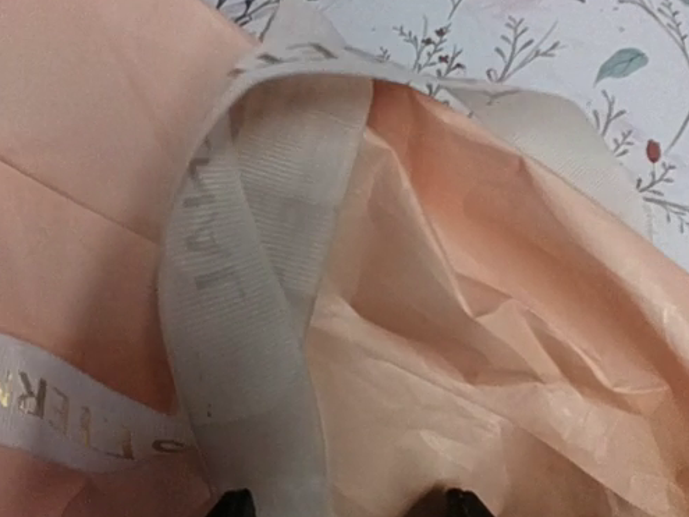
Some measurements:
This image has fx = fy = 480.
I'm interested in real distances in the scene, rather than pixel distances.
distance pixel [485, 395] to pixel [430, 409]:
1.2 cm
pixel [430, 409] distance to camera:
9.7 cm
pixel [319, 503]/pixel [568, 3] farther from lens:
Pixel [568, 3]
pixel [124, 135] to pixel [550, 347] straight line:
10.3 cm
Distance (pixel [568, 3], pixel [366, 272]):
13.4 cm
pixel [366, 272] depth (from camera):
10.0 cm
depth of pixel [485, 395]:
9.7 cm
